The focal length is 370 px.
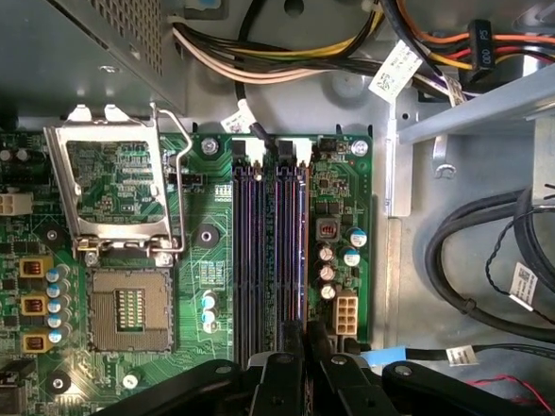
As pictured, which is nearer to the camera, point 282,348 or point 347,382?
point 347,382

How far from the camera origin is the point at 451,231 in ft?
0.63

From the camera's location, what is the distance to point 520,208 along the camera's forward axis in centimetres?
17.4

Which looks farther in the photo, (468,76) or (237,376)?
(468,76)

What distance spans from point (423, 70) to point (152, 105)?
0.379ft

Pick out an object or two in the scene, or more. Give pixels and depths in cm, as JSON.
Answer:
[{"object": "empty processor socket", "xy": [127, 312], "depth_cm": 18.2}, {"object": "white power connector", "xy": [344, 316], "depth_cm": 17.5}, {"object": "ram", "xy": [303, 241], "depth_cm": 17.1}]

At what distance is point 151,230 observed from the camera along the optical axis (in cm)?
17.5

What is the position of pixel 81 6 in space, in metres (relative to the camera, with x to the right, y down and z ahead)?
(-0.044, -0.045, 0.084)

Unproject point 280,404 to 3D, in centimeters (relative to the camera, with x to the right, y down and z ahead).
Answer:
(0.1, 4.6, 8.6)

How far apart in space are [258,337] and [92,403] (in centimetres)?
9.2

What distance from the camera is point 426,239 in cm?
20.0

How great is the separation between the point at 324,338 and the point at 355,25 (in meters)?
0.15

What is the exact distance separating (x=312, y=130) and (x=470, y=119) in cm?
8.4

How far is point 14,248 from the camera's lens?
17.9 cm

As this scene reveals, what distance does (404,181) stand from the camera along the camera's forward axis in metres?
0.19

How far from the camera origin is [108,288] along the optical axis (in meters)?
0.18

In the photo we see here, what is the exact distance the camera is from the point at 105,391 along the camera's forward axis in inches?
7.29

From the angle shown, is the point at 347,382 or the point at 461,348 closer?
the point at 347,382
